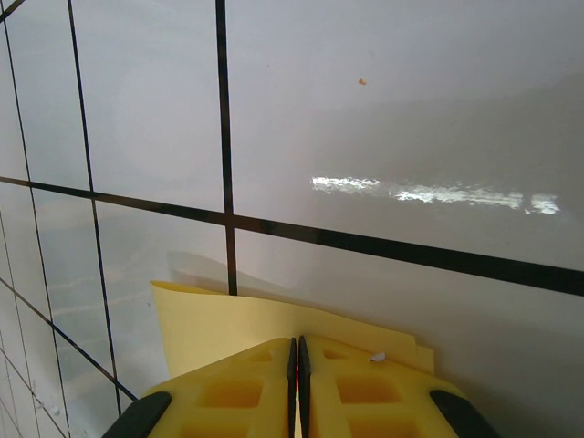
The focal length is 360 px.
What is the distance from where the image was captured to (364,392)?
0.07 metres

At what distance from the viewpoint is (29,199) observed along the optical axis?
0.24 meters

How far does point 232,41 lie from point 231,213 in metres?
0.05

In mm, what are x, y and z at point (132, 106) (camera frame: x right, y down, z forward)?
(-59, -43, 132)

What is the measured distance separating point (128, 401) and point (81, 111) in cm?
14.4

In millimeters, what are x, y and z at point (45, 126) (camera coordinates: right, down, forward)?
(-136, -53, 197)

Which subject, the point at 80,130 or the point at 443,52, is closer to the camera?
the point at 443,52

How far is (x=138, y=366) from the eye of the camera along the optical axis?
0.17 meters

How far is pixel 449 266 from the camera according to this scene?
0.07 metres

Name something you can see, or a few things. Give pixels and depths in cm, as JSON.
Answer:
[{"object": "paper", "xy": [205, 320], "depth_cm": 12.1}]

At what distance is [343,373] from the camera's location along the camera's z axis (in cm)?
7.0

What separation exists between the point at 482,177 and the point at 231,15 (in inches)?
2.91

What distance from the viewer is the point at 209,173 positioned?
0.11 metres

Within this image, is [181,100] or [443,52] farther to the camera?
[181,100]

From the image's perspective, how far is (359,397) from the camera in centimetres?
7.1

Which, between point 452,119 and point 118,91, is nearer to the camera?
point 452,119

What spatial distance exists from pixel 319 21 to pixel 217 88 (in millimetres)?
36

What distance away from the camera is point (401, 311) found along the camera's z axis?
0.247ft
